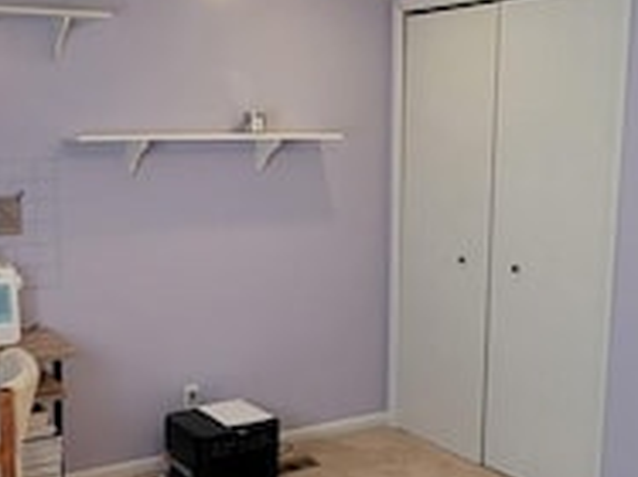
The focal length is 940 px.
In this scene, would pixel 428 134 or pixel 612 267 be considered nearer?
pixel 612 267

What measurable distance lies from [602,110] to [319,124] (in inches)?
50.6

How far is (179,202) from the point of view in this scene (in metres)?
3.92

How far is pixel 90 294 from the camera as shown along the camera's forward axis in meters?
3.74

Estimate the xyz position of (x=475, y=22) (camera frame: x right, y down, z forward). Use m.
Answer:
(0.63, -0.88, 3.94)

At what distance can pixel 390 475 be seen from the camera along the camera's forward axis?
3993 mm

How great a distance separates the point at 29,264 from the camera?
3592mm

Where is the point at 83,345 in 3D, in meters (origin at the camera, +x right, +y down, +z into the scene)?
(-0.97, 0.44, 3.75)

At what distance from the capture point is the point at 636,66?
10.8 feet

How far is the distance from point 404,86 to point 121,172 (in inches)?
54.7

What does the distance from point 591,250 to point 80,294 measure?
199 centimetres

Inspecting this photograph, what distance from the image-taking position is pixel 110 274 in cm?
378

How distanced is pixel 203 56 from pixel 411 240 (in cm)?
130

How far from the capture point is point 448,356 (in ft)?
14.1

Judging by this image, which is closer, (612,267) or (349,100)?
(612,267)

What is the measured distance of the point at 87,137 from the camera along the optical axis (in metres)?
3.59

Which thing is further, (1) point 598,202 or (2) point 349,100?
(2) point 349,100

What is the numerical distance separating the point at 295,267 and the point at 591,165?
1396 millimetres

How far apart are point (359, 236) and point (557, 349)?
1127mm

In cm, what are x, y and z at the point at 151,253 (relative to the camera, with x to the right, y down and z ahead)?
(-70, 7, 387)

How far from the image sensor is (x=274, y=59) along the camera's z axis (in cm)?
408
